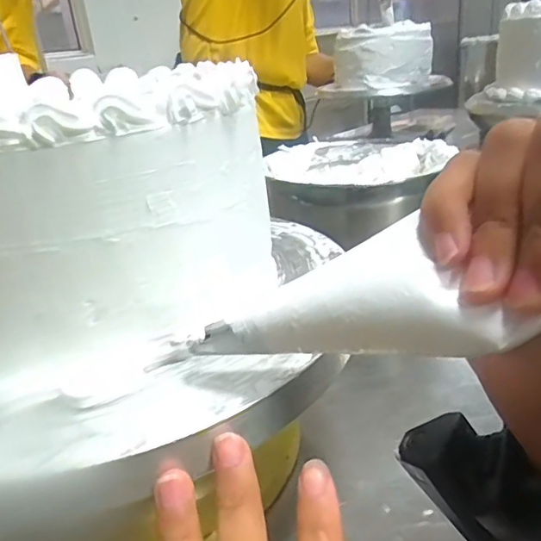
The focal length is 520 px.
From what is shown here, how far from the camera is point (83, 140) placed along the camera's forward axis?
0.190 m

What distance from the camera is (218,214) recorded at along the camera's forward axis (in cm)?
22.9

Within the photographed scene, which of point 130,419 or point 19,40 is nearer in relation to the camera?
point 130,419

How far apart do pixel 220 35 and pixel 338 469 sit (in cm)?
110.9

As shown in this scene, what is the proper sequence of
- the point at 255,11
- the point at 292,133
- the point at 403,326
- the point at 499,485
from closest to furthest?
the point at 403,326, the point at 499,485, the point at 255,11, the point at 292,133

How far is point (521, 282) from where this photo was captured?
14.7 cm

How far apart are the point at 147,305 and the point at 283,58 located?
1.140 metres

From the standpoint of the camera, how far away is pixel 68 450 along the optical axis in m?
0.190

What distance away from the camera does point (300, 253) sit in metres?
0.334

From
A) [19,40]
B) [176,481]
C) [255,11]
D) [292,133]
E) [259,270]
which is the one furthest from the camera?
[292,133]

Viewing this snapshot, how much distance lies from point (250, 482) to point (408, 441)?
3.54 inches

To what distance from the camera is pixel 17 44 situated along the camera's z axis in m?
1.004

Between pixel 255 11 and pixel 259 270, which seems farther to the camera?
pixel 255 11

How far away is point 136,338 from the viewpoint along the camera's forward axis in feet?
0.733

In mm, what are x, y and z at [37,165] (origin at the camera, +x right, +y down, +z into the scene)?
(-85, -38, 188)

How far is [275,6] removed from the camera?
117.7 centimetres

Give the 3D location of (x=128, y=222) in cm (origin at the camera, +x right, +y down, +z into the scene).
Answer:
(-5.6, -1.9, 20.5)

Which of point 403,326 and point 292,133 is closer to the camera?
point 403,326

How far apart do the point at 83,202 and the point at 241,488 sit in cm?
12.2

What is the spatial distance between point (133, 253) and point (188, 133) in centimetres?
5.4

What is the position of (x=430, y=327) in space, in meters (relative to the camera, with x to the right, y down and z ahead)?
(0.050, 0.018, 0.160)

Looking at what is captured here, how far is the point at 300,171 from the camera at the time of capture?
624 millimetres

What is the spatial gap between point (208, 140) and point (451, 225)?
0.111 m
